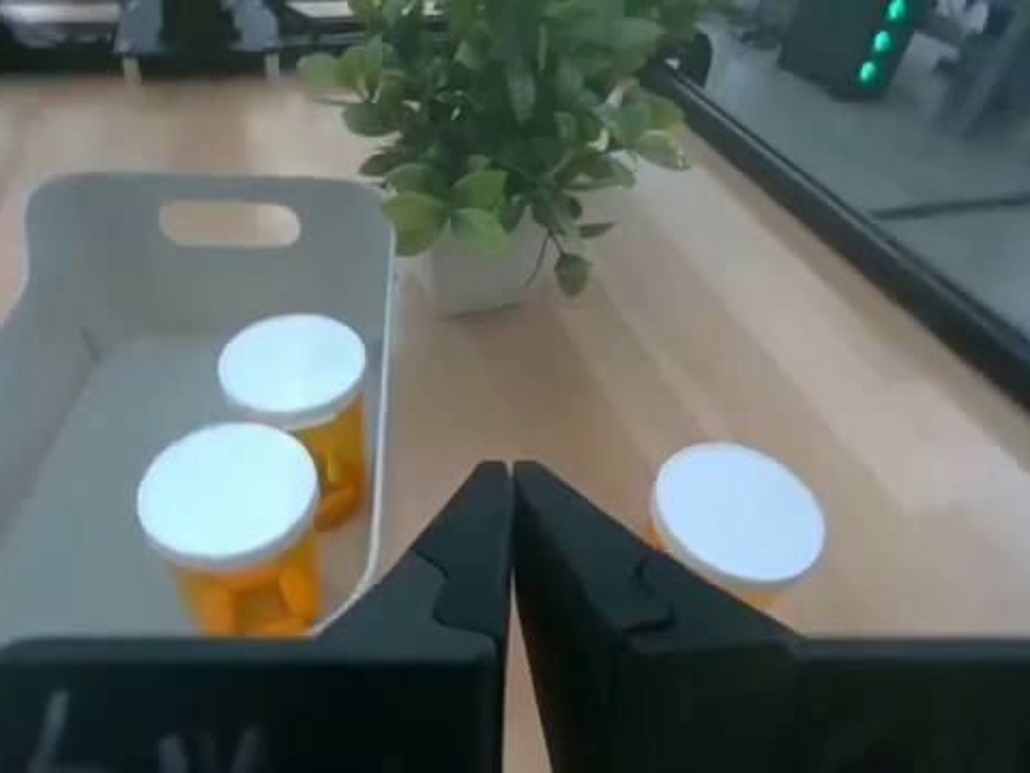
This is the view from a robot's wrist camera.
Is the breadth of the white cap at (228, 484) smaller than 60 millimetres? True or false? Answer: true
